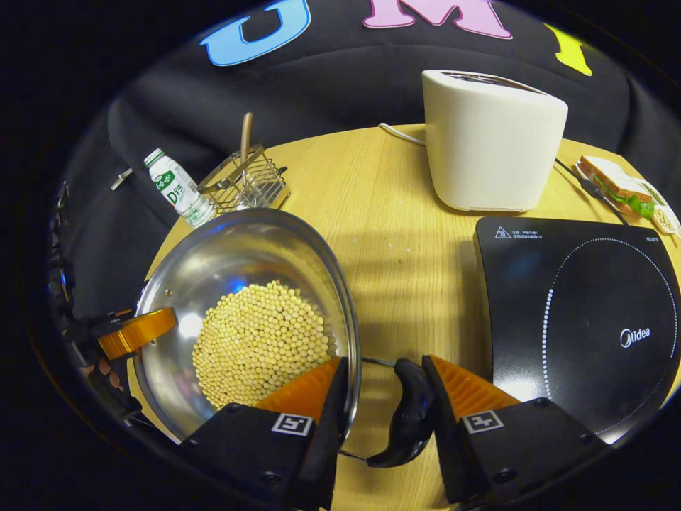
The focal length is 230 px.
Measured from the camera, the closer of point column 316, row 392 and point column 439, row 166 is point column 316, row 392.
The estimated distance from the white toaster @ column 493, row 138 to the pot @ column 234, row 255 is 280 mm.
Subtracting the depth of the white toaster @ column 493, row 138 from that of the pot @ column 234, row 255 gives 95 mm.
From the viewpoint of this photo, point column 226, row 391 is 167 mm away.
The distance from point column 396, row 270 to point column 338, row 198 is 155 mm.
